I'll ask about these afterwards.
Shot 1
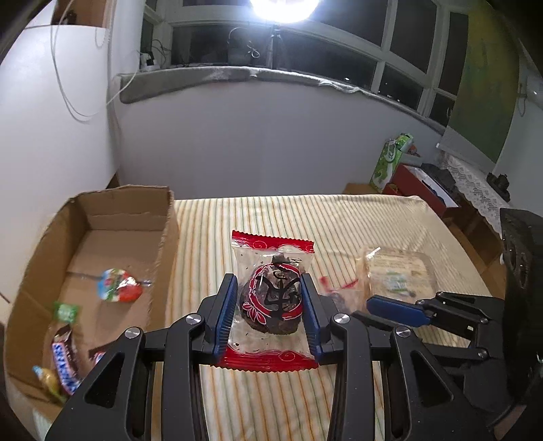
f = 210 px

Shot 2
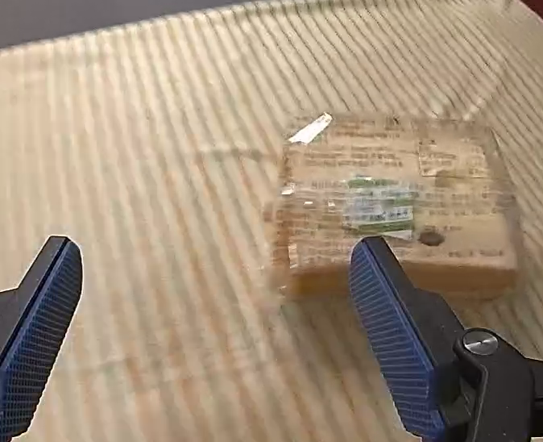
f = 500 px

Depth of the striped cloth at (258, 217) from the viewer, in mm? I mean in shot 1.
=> It's roughly 284 mm from the lens.
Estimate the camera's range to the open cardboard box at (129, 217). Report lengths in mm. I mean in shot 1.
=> That's 221 mm.
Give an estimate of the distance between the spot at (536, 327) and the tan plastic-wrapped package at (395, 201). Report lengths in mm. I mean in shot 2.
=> Estimated: 95 mm.
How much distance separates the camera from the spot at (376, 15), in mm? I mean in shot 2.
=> It's 333 mm away.
